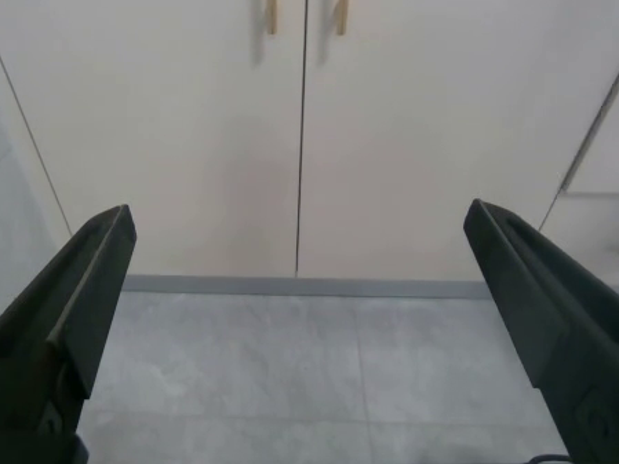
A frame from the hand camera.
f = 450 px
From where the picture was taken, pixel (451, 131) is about 0.657 m away.
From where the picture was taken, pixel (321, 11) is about 0.535 m away.
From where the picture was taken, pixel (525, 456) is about 0.758 m away.
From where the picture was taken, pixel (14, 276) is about 0.631 m away.
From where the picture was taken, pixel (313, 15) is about 0.536 m away.
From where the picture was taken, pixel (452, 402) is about 0.820 m away.
